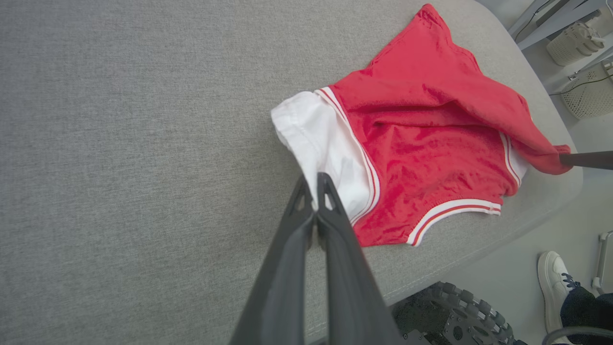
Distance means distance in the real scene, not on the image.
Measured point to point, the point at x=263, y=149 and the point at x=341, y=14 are 0.22 metres apart.
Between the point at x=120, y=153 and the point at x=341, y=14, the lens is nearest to the point at x=120, y=153.
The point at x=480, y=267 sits 0.63 metres from the camera.
